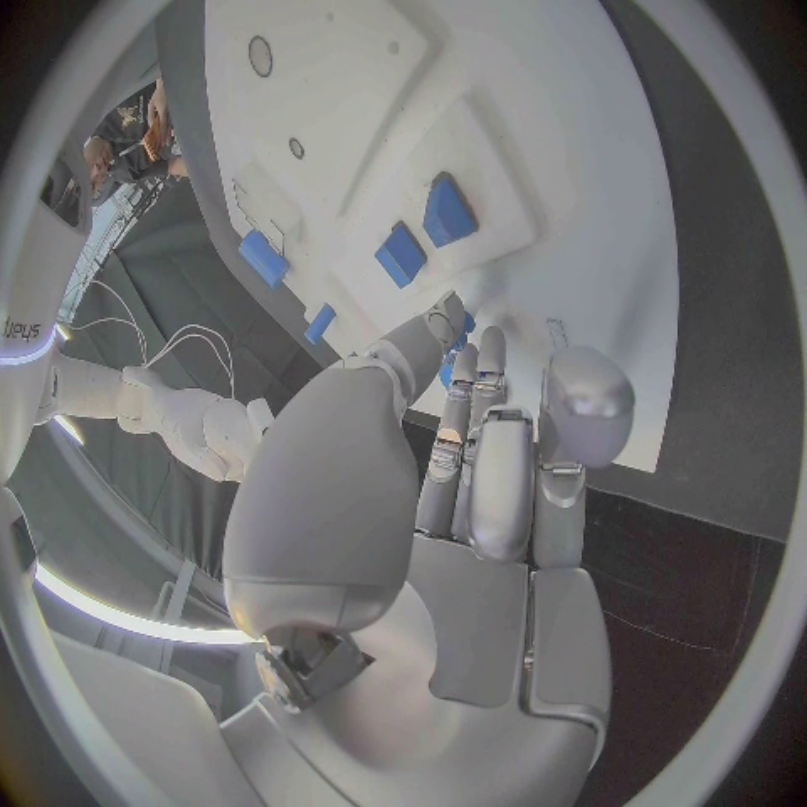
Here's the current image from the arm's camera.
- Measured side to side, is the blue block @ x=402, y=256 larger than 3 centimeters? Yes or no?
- no
